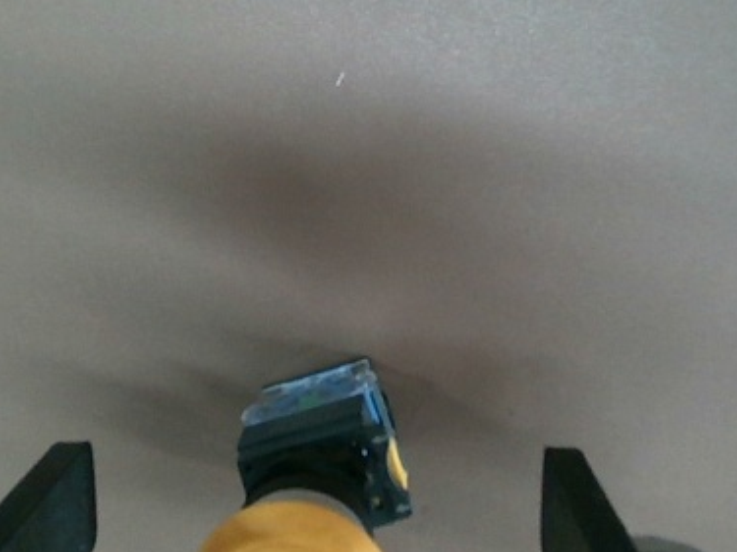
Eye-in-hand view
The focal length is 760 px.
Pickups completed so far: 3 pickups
**Give the up/down error between the gripper's forward axis and the spot at (303, 541), measured in the wrist camera view. Reply in plain English.**
The up/down offset of the spot at (303, 541) from the tool axis, in the end effector's frame, is 0.1 cm down.

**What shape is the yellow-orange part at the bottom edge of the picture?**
It has a rounded, dome-like outline where it enters the view.

**Give me the depth of the spot at (303, 541). Reply in plain English.**
The depth of the spot at (303, 541) is 13.7 cm.

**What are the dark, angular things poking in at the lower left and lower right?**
Probably the gripper's fingers

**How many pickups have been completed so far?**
So far, 3 pickups have been completed.

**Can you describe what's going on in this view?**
The camera looks at a mostly bare, grey-brown surface with soft shadows across it. Near the bottom is a dark, boxy item with a shiny, clear-looking bluish top and a bit of yellow on its side, next to a rounded yellow-orange part. Dark, angular shapes reach in from the lower left and lower right.

